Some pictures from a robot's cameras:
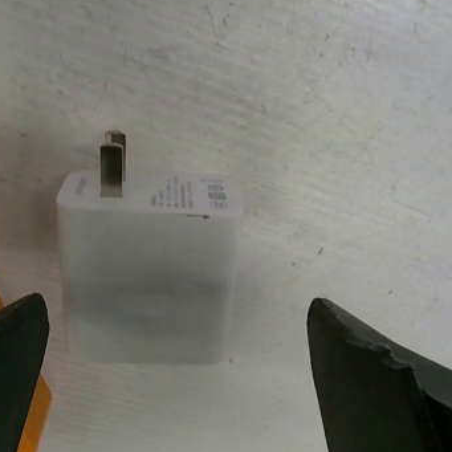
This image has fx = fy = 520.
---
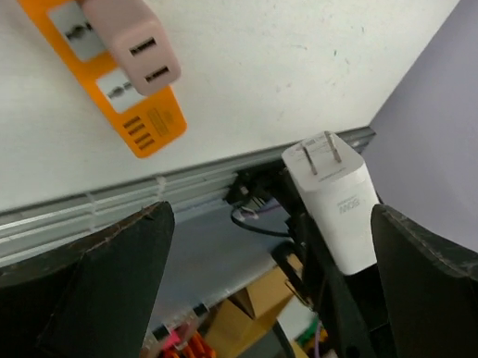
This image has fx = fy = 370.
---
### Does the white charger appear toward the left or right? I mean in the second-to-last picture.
left

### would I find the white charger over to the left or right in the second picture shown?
right

